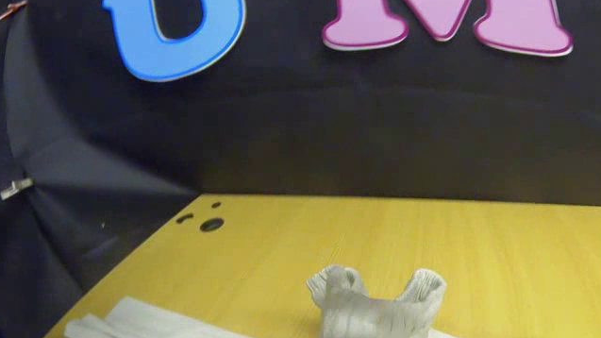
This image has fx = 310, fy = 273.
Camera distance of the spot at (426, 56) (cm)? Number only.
38.7

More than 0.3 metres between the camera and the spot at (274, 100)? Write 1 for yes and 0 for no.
1

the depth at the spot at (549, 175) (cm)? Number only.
41.3

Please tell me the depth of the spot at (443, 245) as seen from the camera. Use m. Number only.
0.417

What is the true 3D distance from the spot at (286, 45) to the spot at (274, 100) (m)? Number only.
0.111

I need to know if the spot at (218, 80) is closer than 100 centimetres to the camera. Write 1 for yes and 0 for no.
1

